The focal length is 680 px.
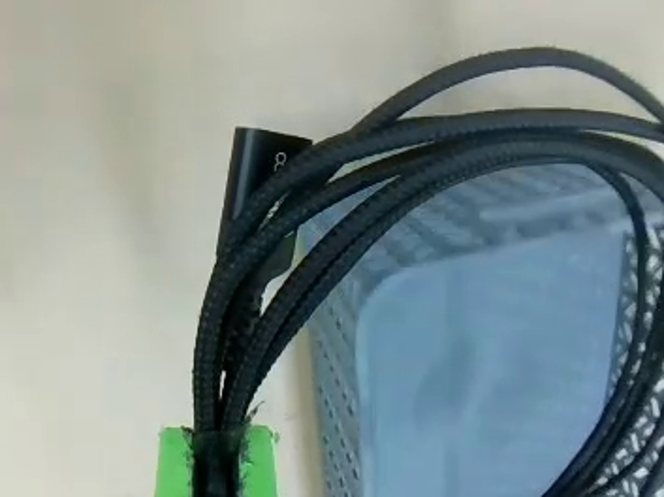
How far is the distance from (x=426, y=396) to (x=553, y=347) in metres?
0.089

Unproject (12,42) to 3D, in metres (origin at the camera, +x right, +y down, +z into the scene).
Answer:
(-0.141, -0.095, 0.274)

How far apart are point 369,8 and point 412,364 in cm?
19.5

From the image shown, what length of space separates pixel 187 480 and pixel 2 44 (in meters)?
0.238

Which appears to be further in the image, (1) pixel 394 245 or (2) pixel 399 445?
(2) pixel 399 445

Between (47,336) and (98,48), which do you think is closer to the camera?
(98,48)

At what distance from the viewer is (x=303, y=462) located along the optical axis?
39.1 centimetres

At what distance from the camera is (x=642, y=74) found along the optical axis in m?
0.369

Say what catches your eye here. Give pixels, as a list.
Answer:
- braided black cable (450,176)

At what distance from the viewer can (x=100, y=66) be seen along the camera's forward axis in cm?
28.9

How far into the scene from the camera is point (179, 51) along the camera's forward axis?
0.297m

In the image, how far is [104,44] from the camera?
28.7 centimetres

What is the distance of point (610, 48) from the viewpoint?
0.358 meters

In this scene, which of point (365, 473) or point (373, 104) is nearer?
point (365, 473)

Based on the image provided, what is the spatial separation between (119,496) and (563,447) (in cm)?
29.8

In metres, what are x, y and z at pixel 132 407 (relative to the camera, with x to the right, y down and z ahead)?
(-0.107, 0.087, 0.351)

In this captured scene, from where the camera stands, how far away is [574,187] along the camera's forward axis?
0.304 metres

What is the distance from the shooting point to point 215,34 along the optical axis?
0.299 m
